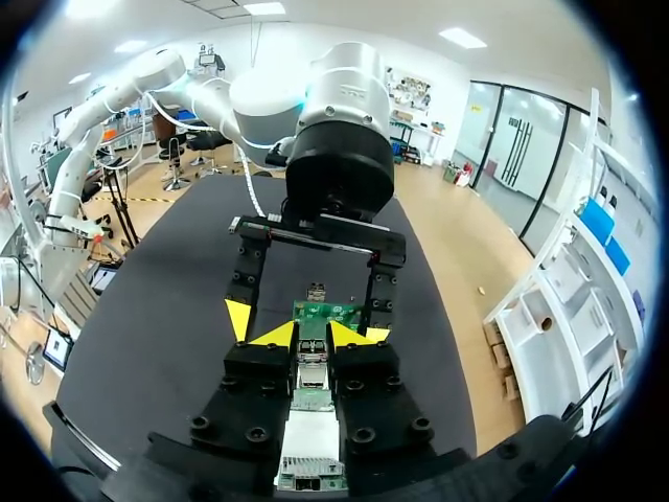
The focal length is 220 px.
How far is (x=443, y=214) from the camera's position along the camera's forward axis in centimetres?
232.8

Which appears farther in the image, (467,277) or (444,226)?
(444,226)

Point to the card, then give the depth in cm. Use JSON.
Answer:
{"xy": [326, 312], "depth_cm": 17.2}

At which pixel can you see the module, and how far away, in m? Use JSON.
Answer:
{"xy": [312, 361], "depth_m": 0.107}

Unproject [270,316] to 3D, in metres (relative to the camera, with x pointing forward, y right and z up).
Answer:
(0.324, -0.078, -0.112)

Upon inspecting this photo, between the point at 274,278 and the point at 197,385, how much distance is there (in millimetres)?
227

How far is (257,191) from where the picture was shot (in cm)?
61.5

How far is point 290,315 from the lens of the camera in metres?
0.330

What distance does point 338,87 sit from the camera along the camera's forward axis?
0.560 ft

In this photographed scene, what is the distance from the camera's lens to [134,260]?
0.355m

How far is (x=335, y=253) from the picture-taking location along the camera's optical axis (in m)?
0.454

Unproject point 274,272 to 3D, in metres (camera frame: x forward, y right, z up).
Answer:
(0.396, -0.085, -0.052)

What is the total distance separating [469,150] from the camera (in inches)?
136.83

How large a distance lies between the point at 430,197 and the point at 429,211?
1.559 feet

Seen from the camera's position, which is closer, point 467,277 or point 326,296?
point 326,296

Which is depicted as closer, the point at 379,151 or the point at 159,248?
the point at 379,151

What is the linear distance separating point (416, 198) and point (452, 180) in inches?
59.54

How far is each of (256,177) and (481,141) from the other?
450.0 centimetres

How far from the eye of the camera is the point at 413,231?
1.827 ft
